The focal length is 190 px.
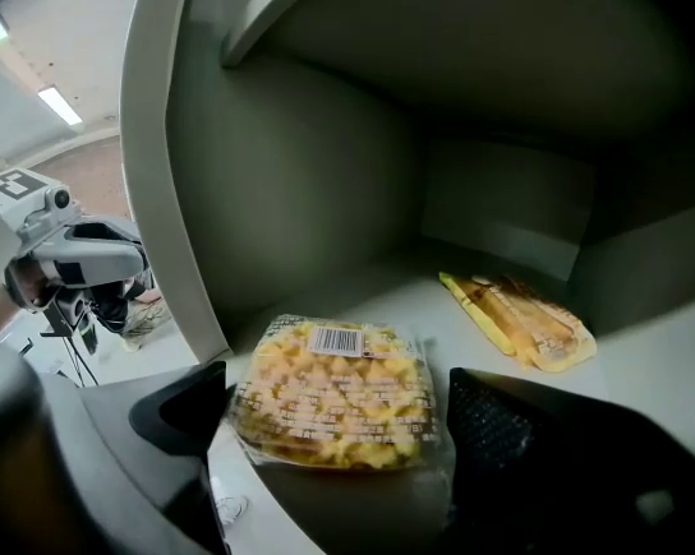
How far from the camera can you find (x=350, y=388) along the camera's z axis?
7.7 centimetres

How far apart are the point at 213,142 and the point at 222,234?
0.061m

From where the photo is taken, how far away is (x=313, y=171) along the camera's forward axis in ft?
0.500

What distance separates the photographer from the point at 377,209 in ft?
0.791

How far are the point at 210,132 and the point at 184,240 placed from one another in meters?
0.071

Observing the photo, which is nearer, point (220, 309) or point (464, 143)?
point (220, 309)

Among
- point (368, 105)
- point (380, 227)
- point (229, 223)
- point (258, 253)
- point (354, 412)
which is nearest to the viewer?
point (354, 412)

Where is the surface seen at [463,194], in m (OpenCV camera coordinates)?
(0.208, -0.148, 0.303)

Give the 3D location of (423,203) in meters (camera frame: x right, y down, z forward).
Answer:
(0.145, -0.140, 0.341)

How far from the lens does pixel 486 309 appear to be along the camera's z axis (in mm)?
144

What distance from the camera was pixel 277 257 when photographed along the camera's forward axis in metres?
0.157

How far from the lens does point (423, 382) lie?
0.285 ft

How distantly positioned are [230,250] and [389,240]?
0.223 metres

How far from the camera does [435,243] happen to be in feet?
1.147

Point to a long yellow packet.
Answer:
[520, 320]

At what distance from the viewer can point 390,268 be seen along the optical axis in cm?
24.7

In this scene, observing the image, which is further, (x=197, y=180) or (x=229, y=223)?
(x=229, y=223)

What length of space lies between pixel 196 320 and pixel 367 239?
0.204m
